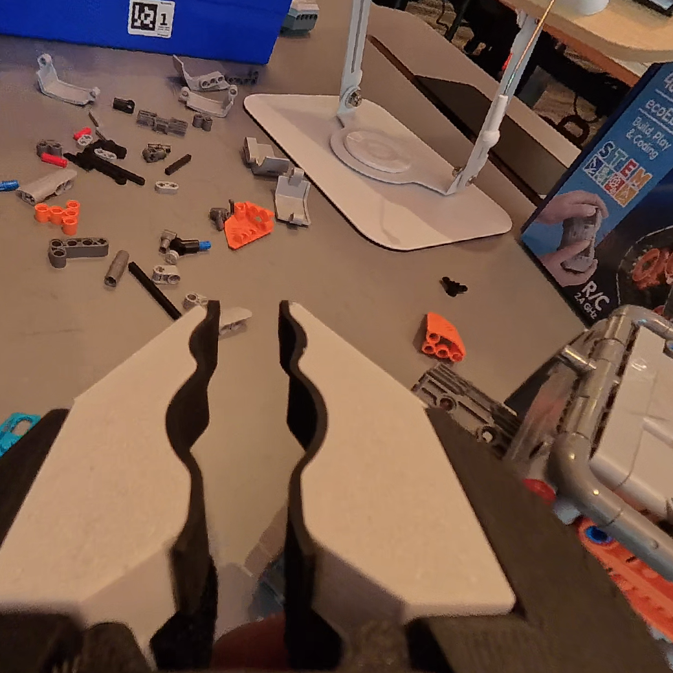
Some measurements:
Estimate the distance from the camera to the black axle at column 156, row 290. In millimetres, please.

268 mm

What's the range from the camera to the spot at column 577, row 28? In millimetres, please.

315 mm

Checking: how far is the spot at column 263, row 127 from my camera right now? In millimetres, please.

446 mm

